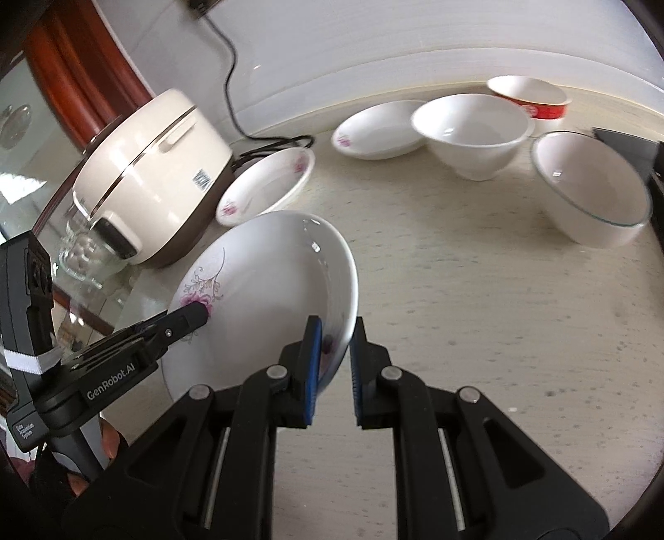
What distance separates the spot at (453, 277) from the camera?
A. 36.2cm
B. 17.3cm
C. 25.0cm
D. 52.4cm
B.
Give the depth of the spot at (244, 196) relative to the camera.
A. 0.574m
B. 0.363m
B.
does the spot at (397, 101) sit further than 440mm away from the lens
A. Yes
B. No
B.
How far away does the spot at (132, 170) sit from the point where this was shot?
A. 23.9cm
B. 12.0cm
A.
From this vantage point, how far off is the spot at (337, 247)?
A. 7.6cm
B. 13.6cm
B.
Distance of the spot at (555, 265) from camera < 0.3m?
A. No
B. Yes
B.
